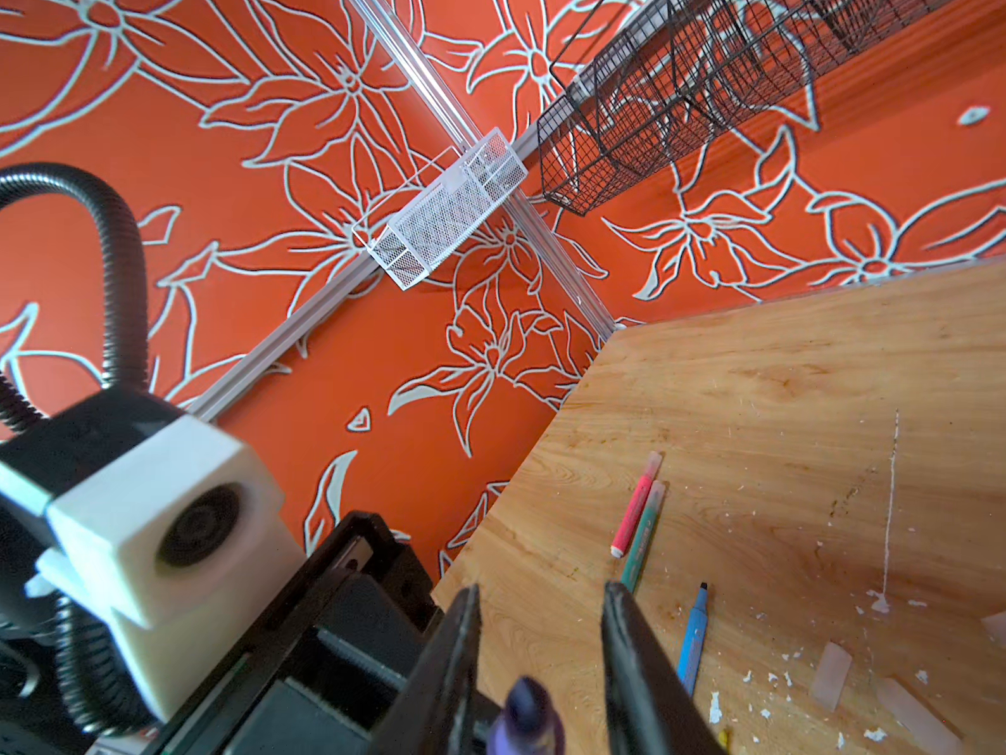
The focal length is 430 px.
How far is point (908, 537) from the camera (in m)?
0.319
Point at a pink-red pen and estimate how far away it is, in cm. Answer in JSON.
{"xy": [625, 531], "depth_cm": 49.3}
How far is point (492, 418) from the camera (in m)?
0.823
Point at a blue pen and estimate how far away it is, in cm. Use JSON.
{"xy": [697, 624], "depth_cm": 36.6}
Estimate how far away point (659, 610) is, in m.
0.409
